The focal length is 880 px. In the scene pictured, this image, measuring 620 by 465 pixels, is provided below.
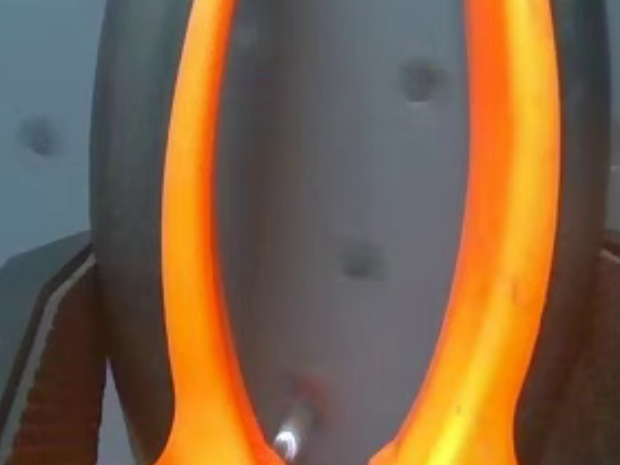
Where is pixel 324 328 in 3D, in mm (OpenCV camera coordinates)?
(2, 12, 113)

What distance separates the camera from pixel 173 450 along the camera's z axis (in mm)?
86

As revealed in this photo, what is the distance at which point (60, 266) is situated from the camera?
0.082 metres

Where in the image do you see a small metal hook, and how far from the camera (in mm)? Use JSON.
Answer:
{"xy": [297, 432], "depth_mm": 114}

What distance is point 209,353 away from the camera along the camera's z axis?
85 millimetres

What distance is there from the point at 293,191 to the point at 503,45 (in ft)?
0.120

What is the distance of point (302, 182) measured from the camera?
11.1 centimetres

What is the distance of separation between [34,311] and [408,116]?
5.2cm

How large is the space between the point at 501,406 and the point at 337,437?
3.3 cm

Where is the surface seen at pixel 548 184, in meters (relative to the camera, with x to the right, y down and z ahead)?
(0.022, -0.005, 0.083)

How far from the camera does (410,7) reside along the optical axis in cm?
10.4

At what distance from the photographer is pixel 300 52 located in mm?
108

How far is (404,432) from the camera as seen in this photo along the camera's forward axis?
0.092 metres

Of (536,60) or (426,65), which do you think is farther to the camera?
(426,65)

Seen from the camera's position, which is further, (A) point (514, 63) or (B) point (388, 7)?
(B) point (388, 7)

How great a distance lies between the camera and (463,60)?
10.3 cm

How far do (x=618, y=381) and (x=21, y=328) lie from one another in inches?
2.26
